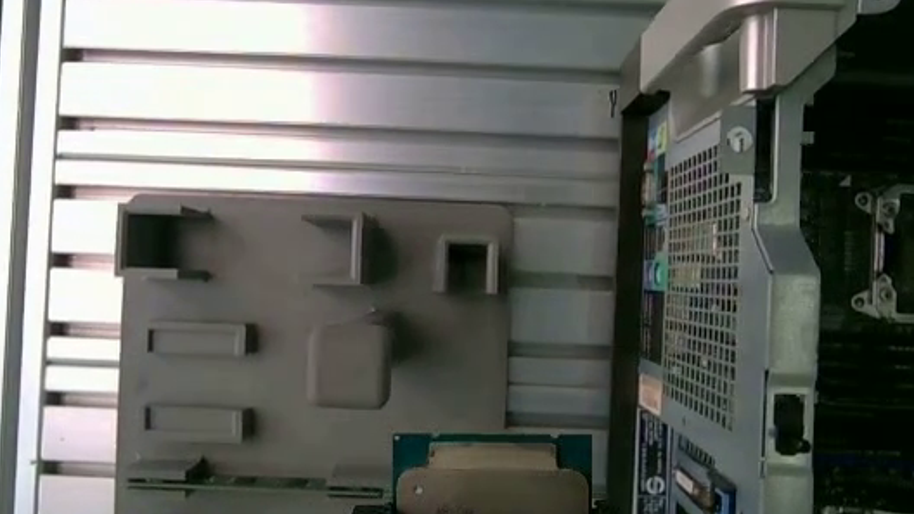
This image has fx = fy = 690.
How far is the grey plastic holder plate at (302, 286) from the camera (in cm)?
38.8
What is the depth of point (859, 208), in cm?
37.1
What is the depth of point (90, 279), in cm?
39.5
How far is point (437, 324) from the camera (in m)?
0.39
